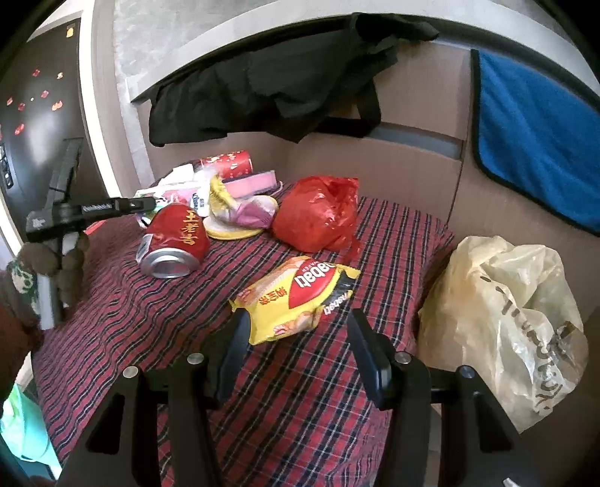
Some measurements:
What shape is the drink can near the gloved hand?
Cylindrical
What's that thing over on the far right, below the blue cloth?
A pale, translucent plastic bag
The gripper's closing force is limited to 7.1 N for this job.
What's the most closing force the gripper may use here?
7.1 N
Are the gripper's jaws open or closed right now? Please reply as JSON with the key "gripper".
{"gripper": "open"}
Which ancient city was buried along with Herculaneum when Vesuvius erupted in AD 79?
Pompeii
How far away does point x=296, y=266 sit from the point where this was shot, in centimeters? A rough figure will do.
19 cm
